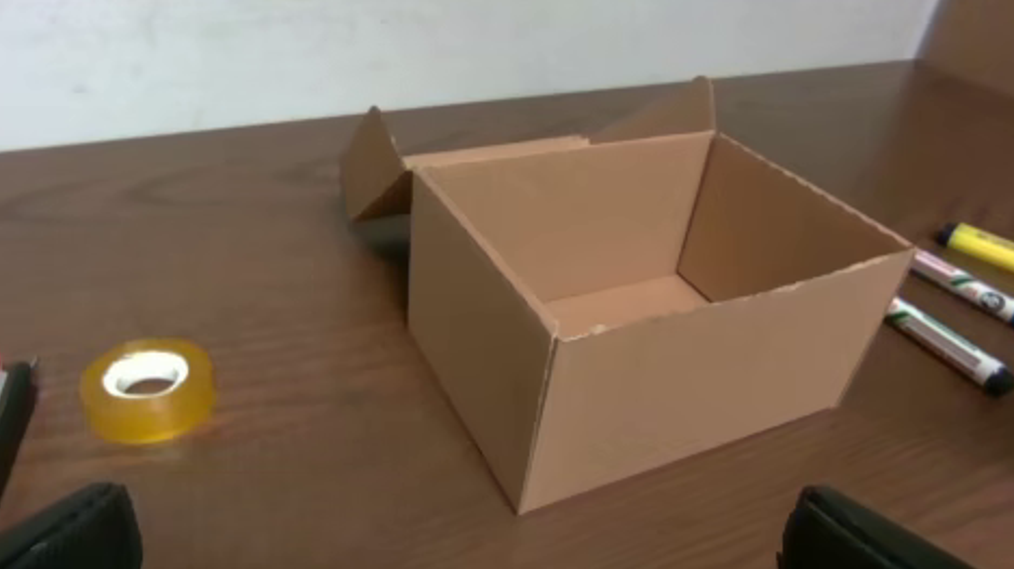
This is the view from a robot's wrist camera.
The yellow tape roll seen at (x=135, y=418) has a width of 56 mm.
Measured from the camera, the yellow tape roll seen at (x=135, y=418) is 308 mm away.
